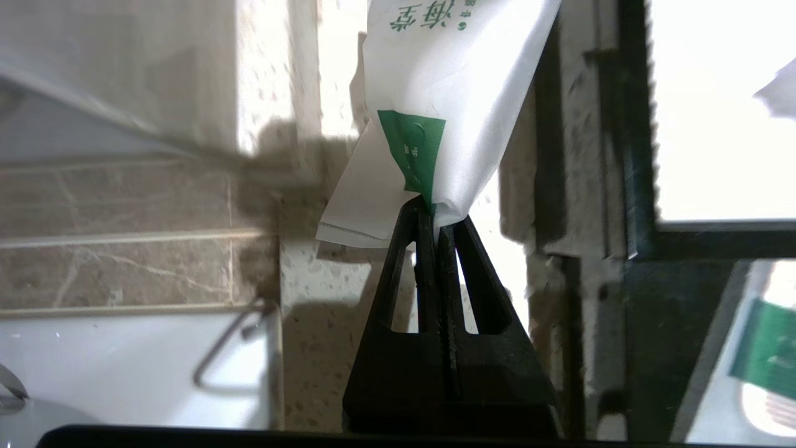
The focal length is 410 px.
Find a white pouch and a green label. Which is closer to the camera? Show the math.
White pouch: pixel (451, 48), depth ≈ 11.5 cm
Green label: pixel (763, 366), depth ≈ 13.7 cm
Compare the depths: 11.5 < 13.7
Answer: white pouch
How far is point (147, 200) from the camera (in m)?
0.453
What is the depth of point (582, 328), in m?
0.149
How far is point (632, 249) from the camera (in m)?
0.096
